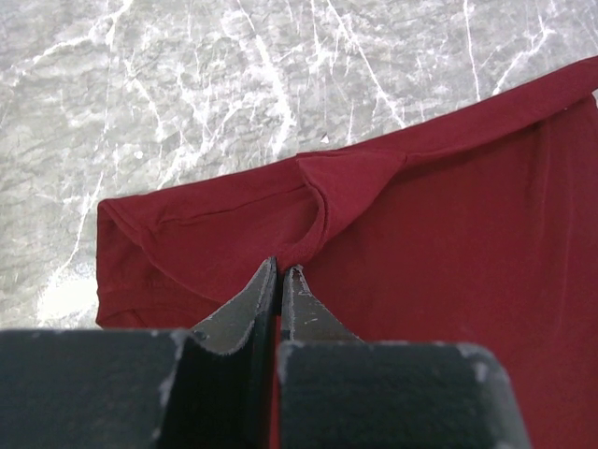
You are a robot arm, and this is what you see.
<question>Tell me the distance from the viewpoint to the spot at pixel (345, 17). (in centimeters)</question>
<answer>40.6 centimeters</answer>
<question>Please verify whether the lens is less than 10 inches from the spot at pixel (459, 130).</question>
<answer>No</answer>
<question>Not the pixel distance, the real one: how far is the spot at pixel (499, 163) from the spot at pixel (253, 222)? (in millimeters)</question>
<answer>295 millimeters</answer>
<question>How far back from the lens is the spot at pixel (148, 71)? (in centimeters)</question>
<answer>34.1 centimeters</answer>
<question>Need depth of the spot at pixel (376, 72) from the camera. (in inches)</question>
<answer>15.8 inches</answer>
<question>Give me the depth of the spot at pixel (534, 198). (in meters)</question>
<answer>0.414 meters</answer>
